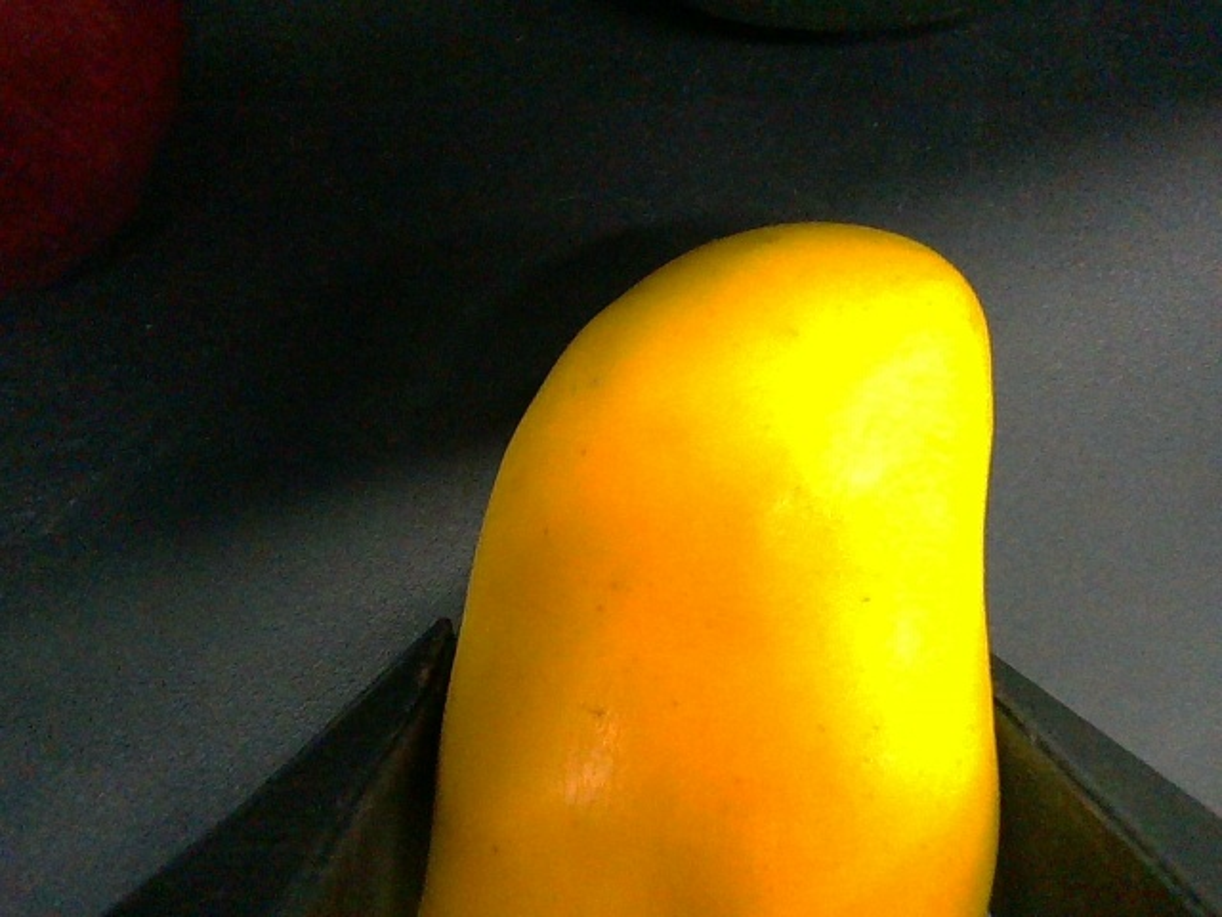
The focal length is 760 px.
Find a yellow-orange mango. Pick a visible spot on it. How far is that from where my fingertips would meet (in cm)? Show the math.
Where the fingertips would meet: pixel (671, 638), depth ≈ 10.0 cm
Yellow-orange mango: pixel (745, 612), depth ≈ 6.7 cm
Ahead = object depth - fingertip depth = 6.7 - 10.0 = -3.3 cm
Right of the fingertips ≈ 0.4 cm
Down from the fingertips ≈ -1.0 cm
Total distance = √(ahead² + right² + down²) = √((-3.3)² + 0.4² + (-1.0)²) = 3.5 cm
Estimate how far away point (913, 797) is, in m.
0.07
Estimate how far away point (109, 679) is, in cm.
11.0
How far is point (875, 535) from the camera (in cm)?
6.9
